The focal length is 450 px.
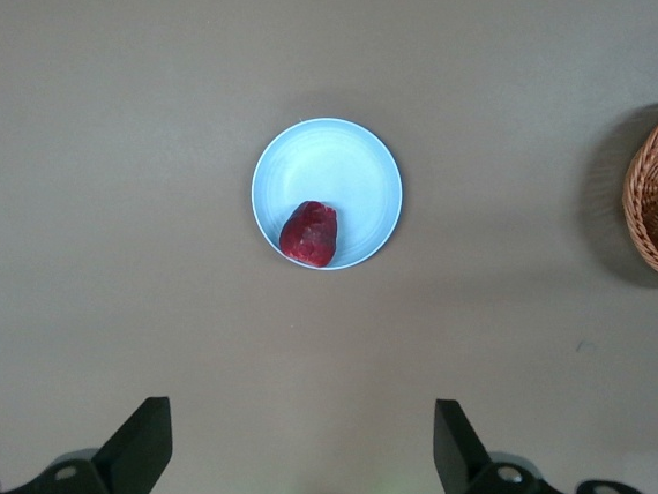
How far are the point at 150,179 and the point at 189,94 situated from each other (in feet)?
0.426

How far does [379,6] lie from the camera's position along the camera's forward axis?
57.5 centimetres

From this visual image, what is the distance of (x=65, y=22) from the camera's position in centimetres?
59.9

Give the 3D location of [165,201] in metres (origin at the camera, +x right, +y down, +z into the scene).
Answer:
(-0.230, -0.064, 0.632)

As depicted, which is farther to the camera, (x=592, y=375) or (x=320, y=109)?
(x=592, y=375)

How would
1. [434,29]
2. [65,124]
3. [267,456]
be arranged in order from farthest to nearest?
1. [267,456]
2. [65,124]
3. [434,29]

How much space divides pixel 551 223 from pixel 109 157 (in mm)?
618

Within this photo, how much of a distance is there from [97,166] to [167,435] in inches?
22.75

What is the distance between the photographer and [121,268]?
25.64 inches

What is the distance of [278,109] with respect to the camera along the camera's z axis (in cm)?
60.3

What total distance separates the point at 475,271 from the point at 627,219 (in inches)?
7.58

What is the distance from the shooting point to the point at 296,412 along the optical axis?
2.210 ft

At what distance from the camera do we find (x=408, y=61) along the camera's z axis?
584 millimetres

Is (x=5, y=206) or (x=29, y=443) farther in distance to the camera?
(x=29, y=443)

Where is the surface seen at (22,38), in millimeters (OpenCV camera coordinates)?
(-413, -281, 606)

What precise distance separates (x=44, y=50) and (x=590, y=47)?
0.719 metres

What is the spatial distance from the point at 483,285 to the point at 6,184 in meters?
0.695

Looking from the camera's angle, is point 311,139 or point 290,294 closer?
point 311,139

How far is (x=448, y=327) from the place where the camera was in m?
0.638

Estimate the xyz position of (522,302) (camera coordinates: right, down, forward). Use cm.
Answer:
(27.3, 7.9, 62.7)

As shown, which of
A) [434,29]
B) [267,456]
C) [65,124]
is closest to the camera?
[434,29]

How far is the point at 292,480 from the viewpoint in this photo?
69.3 centimetres

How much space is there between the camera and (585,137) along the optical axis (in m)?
0.587
